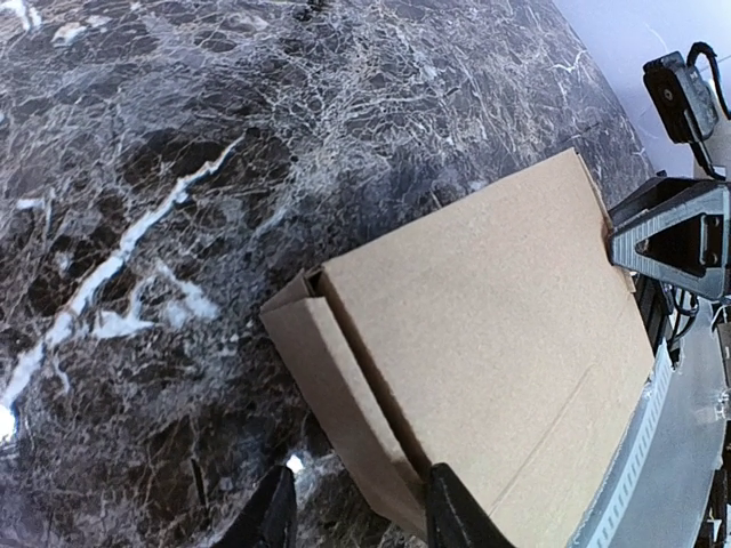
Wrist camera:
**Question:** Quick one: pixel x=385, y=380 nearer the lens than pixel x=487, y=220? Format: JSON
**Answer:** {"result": true}

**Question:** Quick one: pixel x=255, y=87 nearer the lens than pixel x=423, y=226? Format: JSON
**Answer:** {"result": false}

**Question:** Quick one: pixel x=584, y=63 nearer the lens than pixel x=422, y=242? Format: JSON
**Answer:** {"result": false}

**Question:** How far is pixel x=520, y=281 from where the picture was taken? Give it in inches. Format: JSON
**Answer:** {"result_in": 5.2}

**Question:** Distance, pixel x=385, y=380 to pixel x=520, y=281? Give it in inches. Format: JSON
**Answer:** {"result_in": 2.7}

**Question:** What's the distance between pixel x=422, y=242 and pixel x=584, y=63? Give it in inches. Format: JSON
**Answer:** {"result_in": 19.4}

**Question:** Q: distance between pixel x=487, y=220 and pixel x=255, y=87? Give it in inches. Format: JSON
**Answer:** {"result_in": 4.5}

